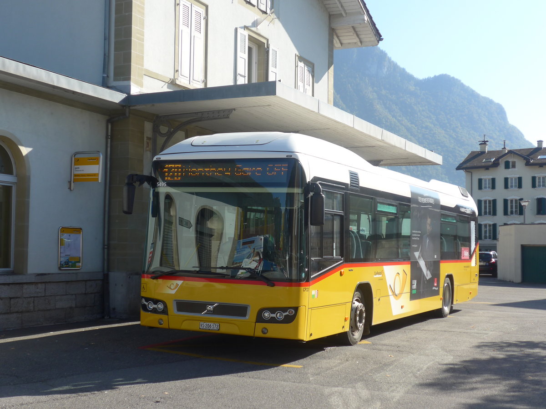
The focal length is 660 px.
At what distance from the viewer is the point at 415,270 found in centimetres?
1283

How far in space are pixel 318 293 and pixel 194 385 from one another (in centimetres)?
228

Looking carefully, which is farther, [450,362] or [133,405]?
[450,362]

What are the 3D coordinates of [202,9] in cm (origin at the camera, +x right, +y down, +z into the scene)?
(-175, -484, 1633)

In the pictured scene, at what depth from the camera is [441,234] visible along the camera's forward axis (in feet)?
47.8

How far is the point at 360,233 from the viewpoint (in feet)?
33.6

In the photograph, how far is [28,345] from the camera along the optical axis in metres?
9.76

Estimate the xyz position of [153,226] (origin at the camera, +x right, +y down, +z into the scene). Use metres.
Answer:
(-1.63, 0.30, 9.01)

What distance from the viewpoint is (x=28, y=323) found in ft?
38.3

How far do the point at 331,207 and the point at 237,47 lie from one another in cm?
960

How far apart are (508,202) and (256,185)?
65738 mm

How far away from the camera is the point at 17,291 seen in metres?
11.6

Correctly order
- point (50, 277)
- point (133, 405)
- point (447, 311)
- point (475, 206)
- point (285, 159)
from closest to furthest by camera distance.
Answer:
point (133, 405), point (285, 159), point (50, 277), point (447, 311), point (475, 206)

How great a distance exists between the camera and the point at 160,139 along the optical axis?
1462cm

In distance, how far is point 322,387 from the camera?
7.18 metres

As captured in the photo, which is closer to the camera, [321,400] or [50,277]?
[321,400]

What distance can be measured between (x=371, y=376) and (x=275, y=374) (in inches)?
44.8

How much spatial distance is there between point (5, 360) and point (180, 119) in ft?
24.7

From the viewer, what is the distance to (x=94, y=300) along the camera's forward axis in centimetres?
1321

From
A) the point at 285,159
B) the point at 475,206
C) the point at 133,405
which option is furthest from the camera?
the point at 475,206

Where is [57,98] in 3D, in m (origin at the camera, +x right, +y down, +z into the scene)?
(-4.10, -2.02, 12.52)

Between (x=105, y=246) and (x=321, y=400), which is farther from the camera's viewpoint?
(x=105, y=246)

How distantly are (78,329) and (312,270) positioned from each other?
5.20 meters
